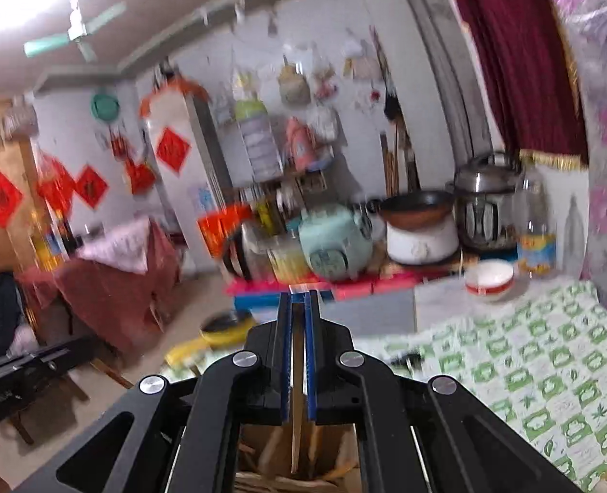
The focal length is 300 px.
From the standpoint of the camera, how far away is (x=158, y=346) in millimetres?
1695

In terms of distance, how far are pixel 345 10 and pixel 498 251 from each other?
2164mm

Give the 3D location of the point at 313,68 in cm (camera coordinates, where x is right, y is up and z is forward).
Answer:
(8.4, 141.5, 207.2)

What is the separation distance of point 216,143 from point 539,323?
265.0 cm

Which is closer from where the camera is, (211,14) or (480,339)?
(480,339)

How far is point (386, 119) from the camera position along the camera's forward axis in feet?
6.904

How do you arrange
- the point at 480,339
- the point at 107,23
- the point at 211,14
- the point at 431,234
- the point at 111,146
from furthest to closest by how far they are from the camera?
the point at 111,146 → the point at 211,14 → the point at 107,23 → the point at 431,234 → the point at 480,339

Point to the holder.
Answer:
(294, 491)

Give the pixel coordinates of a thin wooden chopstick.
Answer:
(297, 404)

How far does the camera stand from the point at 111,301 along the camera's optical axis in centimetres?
142.0

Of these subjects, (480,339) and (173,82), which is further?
(173,82)

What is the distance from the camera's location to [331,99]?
7.045 feet

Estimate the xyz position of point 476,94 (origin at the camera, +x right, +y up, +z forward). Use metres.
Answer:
(1.269, 1.075, 1.676)

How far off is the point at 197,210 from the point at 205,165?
41.4 centimetres

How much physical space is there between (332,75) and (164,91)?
56.72 inches

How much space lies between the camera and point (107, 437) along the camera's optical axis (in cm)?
4.7

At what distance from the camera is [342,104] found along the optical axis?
2.146 meters

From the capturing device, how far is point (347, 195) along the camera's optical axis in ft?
8.021

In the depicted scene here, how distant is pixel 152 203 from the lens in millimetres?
2887
